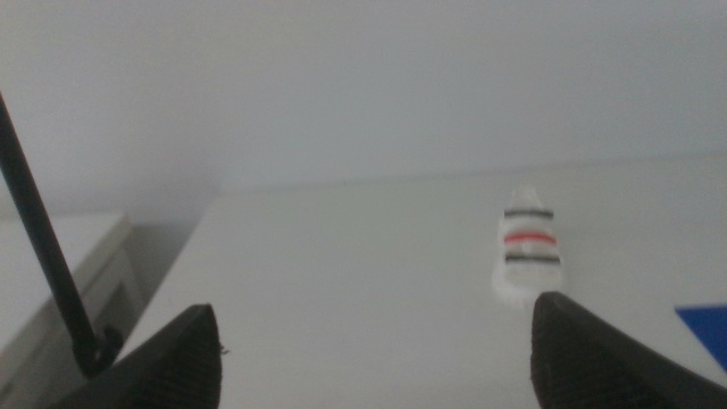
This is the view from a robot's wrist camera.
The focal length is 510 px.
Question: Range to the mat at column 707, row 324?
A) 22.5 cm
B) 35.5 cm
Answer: B

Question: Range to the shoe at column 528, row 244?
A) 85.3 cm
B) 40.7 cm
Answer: B

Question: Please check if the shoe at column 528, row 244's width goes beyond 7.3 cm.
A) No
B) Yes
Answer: A

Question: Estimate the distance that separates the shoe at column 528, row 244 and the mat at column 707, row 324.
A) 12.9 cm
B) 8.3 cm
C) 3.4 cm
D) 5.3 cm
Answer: A

